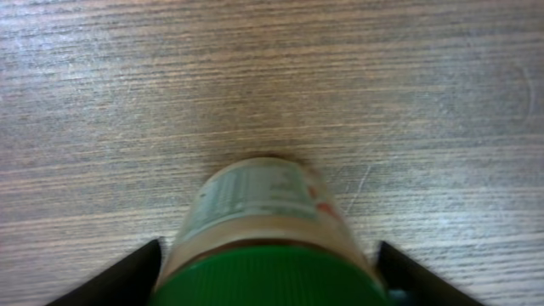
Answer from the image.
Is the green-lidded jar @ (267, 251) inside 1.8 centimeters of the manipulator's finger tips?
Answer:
Nope
